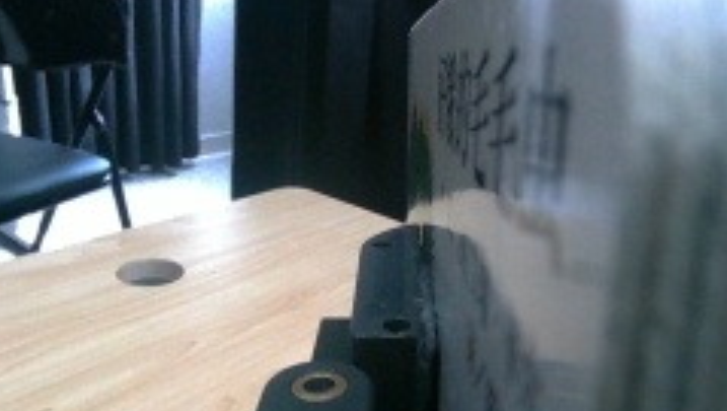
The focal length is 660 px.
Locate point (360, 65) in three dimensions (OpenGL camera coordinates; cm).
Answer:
(-0.4, 32.6, -159.5)

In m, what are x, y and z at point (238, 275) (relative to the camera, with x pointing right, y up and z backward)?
(-0.098, -0.056, -0.526)

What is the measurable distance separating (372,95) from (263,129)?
28.9cm

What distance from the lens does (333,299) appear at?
0.50 metres

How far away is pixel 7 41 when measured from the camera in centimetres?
105.8

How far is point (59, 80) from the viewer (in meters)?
2.13

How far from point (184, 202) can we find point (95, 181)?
0.96 m

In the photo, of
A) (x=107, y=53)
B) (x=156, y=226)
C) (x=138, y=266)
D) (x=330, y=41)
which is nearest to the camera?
(x=138, y=266)

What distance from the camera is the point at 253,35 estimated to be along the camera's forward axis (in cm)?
148.0

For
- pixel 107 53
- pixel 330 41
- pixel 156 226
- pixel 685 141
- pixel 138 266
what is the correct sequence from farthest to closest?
pixel 330 41
pixel 107 53
pixel 156 226
pixel 138 266
pixel 685 141

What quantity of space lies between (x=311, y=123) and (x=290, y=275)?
3.525ft

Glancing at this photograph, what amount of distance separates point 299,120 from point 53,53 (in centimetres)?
56.4

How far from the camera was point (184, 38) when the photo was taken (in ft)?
8.15

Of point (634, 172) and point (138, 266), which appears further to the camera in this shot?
point (138, 266)

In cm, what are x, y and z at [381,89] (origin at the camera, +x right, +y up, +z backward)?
(4.7, 27.5, -161.9)

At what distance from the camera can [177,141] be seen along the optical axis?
2556mm

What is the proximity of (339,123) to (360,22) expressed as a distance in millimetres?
234

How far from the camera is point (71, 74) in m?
2.15

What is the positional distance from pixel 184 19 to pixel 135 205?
2.418ft

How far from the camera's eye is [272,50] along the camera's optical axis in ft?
4.88

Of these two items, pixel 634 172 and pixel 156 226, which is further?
pixel 156 226

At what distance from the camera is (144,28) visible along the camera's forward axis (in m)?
2.38

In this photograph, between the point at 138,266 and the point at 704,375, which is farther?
the point at 138,266
